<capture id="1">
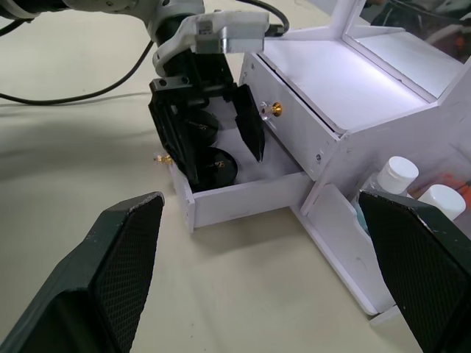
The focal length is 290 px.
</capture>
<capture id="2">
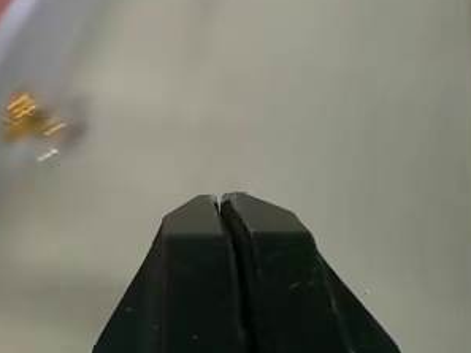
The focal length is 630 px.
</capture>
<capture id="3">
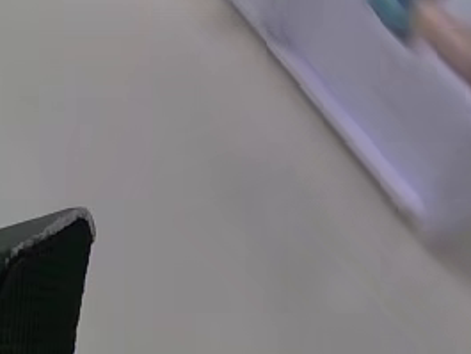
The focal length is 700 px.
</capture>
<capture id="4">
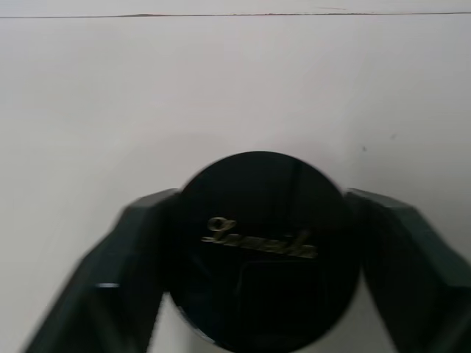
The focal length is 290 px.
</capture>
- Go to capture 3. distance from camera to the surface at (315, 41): 28.7 centimeters.
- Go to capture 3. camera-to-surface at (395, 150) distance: 26.5 centimeters.
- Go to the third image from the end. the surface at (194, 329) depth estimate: 6.2 centimeters.
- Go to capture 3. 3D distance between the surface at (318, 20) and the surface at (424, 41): 4.9 centimeters.
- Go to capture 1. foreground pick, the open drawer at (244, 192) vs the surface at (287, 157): The open drawer at (244, 192).
